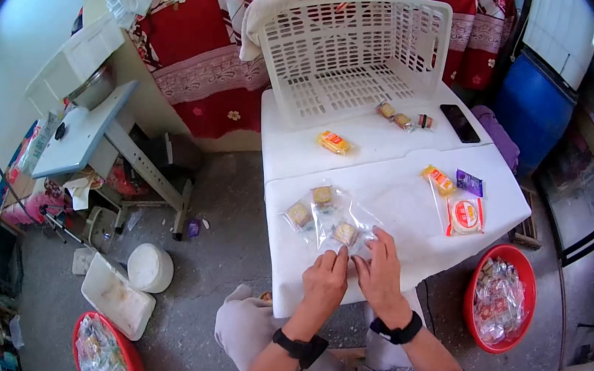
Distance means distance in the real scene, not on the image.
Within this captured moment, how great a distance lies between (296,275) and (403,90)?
25.19 inches

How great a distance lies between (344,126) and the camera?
582mm

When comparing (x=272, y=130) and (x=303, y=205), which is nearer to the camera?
(x=303, y=205)

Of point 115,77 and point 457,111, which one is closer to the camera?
point 115,77

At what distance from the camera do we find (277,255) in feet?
1.437

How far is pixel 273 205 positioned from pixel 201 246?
24.14 inches

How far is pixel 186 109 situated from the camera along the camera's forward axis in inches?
35.02

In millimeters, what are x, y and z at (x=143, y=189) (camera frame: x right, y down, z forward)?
(-802, 15, 1005)

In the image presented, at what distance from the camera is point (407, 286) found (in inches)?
16.53

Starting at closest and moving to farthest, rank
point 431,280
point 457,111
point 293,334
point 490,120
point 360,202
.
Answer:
point 293,334 < point 360,202 < point 490,120 < point 431,280 < point 457,111

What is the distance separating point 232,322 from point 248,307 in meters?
0.047

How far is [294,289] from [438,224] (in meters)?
0.325

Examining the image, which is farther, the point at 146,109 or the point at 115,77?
the point at 146,109

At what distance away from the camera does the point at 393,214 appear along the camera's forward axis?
1.439 ft

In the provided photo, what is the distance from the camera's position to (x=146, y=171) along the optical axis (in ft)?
2.436

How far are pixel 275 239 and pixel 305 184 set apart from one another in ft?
0.451

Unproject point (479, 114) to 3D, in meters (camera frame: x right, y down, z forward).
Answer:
(0.593, -0.241, 0.540)

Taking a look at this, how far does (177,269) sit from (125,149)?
56.8 centimetres

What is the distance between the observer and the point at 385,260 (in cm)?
33.0

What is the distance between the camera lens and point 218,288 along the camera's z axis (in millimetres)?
826

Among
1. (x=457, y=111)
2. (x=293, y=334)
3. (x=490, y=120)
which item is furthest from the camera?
(x=457, y=111)

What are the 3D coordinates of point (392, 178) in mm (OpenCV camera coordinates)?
(217, -16, 489)

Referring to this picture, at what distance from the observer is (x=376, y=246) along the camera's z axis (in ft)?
1.135
